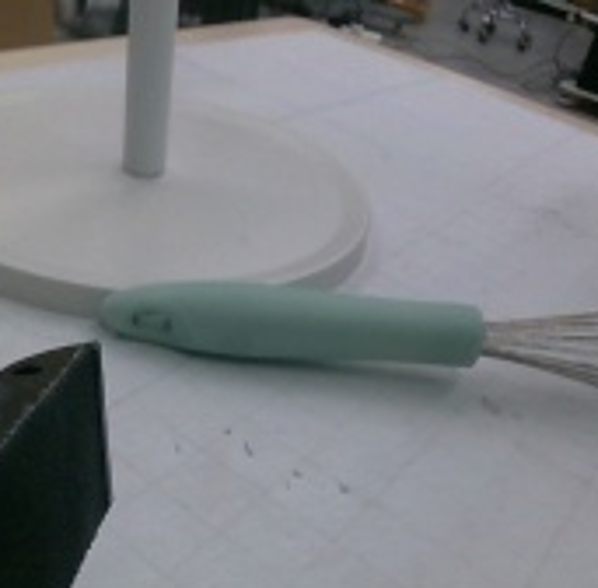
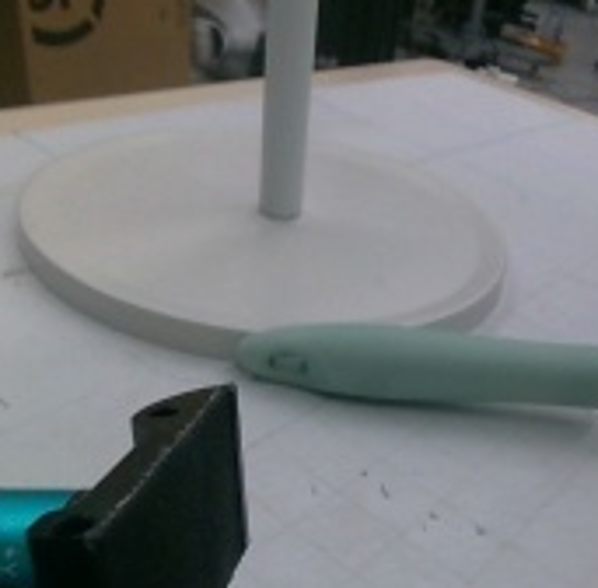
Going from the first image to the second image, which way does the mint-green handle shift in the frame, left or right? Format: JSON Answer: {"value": "right"}
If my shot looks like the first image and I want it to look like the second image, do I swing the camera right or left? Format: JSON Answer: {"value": "left"}
